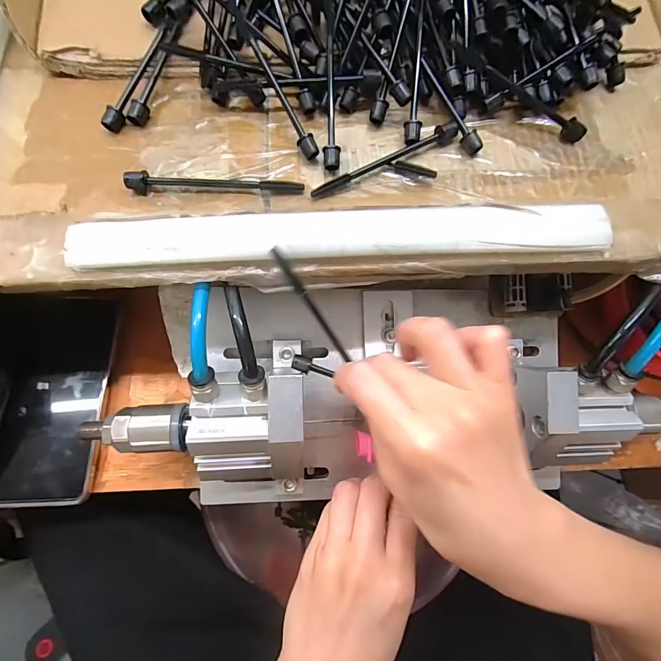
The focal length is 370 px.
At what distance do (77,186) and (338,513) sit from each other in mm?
245

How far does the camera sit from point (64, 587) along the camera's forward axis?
32.9 centimetres

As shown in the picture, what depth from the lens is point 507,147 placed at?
0.759ft

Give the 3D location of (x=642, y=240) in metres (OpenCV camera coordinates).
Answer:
(0.178, -0.052, 0.211)

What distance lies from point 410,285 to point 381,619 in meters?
0.226

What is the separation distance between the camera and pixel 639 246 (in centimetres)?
21.0

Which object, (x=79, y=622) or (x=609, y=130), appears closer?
(x=609, y=130)

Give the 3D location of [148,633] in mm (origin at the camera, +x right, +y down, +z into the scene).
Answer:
(-168, 280, 342)

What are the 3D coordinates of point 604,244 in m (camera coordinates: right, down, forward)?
(0.152, -0.048, 0.205)

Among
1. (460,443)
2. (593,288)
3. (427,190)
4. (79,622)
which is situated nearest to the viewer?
(460,443)

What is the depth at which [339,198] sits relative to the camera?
217 mm

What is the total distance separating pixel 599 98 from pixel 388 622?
0.342 m

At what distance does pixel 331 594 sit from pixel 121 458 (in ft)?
0.632

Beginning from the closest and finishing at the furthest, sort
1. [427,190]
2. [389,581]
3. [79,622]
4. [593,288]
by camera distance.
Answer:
[389,581] → [427,190] → [593,288] → [79,622]

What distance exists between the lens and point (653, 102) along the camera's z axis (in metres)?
0.249

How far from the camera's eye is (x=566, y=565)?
17.4cm

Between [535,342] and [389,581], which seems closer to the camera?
[389,581]

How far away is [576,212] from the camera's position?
0.207 meters

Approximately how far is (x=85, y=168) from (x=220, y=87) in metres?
0.095

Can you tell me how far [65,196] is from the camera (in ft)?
0.703

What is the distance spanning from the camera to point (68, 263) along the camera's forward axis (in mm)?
194

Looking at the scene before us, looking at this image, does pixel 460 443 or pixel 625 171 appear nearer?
pixel 460 443

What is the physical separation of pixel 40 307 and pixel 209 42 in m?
0.282
